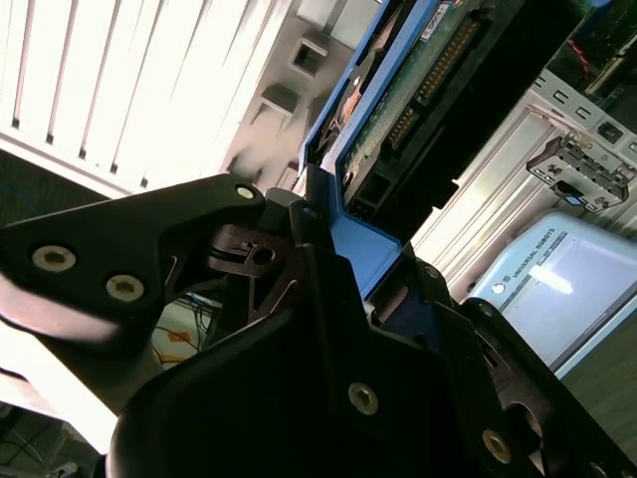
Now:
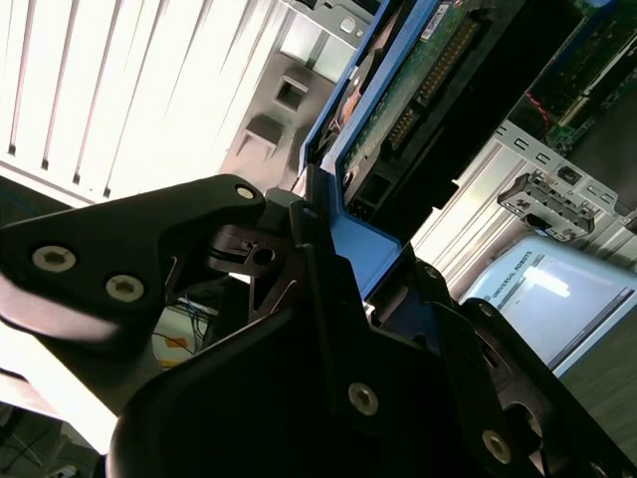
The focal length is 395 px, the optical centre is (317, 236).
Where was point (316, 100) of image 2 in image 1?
[332, 68]
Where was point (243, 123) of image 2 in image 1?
[257, 92]
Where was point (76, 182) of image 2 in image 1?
[81, 157]
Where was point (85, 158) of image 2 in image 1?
[91, 132]
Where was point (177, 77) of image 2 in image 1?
[189, 43]
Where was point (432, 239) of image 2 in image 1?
[450, 217]
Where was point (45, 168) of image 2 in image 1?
[49, 143]
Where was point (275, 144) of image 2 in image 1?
[291, 113]
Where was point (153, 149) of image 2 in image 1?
[163, 122]
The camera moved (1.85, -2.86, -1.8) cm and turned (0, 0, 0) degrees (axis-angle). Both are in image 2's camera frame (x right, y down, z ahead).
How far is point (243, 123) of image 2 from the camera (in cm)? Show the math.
In image 1: (257, 92)
Lens distortion: small
Corrected for the turn = (257, 92) rotated by (0, 0, 0) degrees = (257, 92)
Disparity in y = 92 - 123 = -31 px
Pixels from centre = 92 - 236 = -144 px
Depth = (focal length × move down - pixels from centre × move ahead) / disparity = (395 × (-2.86) - (-144) × (-1.8)) / (-31) = (-1129.7 - 259.2) / (-31) = -1388.9 / (-31) = 44.8 cm
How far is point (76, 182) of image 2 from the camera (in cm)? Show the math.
In image 1: (81, 157)
Lens distortion: small
Corrected for the turn = (81, 157) rotated by (0, 0, 0) degrees = (81, 157)
Disparity in y = 157 - 182 = -25 px
Pixels from centre = 157 - 236 = -79 px
Depth = (focal length × move down - pixels from centre × move ahead) / disparity = (395 × (-2.86) - (-79) × (-1.8)) / (-25) = (-1129.7 - 142.2) / (-25) = -1271.9 / (-25) = 50.9 cm
